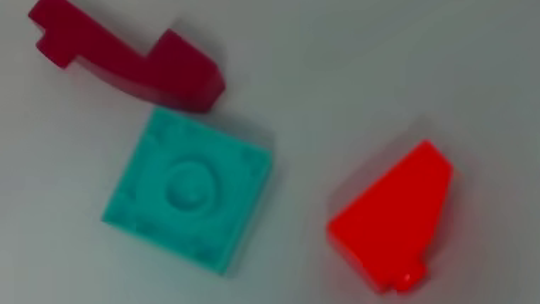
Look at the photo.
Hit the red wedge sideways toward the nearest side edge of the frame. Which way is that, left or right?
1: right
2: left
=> 1
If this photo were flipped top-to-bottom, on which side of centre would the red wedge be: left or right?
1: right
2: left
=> 1
